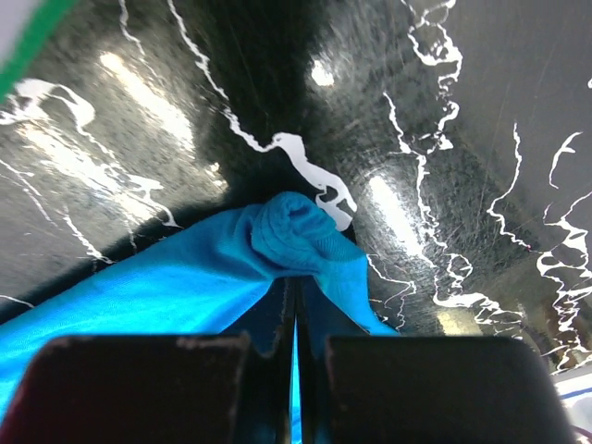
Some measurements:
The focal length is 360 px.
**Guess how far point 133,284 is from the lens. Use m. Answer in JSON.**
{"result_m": 0.135}

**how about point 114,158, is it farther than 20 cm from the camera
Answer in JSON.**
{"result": false}

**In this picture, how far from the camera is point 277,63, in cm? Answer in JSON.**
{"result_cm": 9.3}

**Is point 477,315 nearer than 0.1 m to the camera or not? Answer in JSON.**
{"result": false}

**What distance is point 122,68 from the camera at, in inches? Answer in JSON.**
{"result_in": 3.5}

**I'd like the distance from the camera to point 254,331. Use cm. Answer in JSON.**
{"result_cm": 8.2}

